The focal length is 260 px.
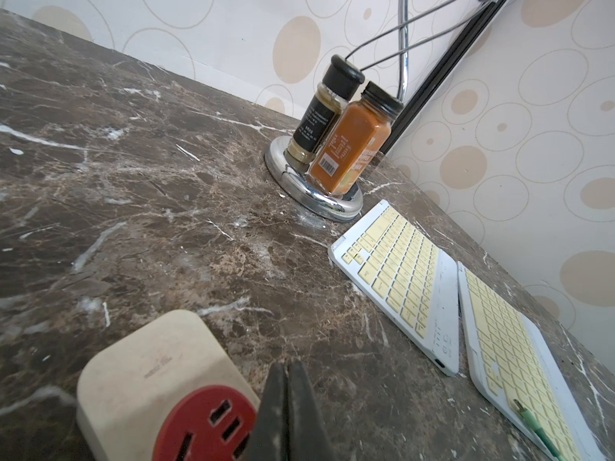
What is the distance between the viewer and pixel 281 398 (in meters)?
0.075

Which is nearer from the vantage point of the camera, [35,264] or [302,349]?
[35,264]

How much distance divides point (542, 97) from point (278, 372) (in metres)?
0.813

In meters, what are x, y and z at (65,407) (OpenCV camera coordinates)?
(-0.090, 0.062, 0.089)

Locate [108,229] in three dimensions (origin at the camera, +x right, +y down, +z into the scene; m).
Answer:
(-0.119, -0.001, 0.144)

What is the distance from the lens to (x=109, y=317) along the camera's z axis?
116 mm

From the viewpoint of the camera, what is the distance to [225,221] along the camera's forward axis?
20.6 centimetres

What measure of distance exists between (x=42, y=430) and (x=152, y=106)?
0.271 m

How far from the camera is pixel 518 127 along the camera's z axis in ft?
2.117

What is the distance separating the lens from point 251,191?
10.12 inches

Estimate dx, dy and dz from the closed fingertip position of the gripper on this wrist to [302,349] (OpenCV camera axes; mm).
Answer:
(5, 21, 72)

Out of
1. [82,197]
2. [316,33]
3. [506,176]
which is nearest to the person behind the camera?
[82,197]

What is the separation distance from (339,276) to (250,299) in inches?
3.96

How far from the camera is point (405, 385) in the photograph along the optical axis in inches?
7.77

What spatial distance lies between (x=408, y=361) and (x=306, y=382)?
165 millimetres

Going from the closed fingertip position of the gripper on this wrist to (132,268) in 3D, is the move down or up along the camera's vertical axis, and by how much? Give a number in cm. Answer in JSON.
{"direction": "up", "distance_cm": 3.0}

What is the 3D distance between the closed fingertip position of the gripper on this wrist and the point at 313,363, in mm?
77

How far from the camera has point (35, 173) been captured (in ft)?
0.461

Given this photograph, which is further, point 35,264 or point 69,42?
point 69,42

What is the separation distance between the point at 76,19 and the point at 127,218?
31.6cm

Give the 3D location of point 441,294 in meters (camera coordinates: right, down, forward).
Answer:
(0.158, 0.071, 0.324)

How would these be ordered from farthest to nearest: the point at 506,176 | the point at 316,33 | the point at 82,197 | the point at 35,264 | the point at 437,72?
the point at 437,72, the point at 506,176, the point at 316,33, the point at 82,197, the point at 35,264

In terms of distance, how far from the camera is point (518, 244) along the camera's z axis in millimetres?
648

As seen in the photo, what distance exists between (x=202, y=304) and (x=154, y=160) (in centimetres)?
13.1

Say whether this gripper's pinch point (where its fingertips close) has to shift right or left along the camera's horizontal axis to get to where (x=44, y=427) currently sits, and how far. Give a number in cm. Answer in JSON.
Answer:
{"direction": "left", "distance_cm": 8.4}

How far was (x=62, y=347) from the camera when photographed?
0.325ft

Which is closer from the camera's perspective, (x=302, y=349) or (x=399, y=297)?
(x=302, y=349)
